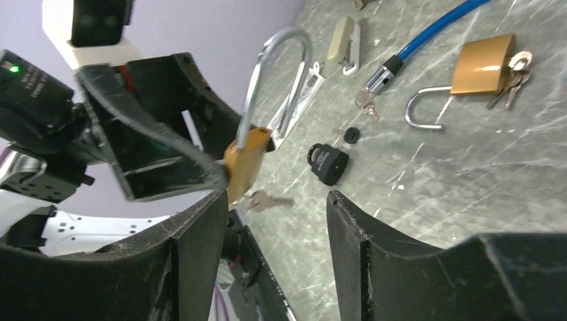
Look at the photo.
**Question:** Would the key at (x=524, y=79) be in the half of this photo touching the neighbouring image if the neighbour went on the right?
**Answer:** Yes.

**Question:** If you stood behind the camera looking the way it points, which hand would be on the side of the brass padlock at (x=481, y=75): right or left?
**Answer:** Right.

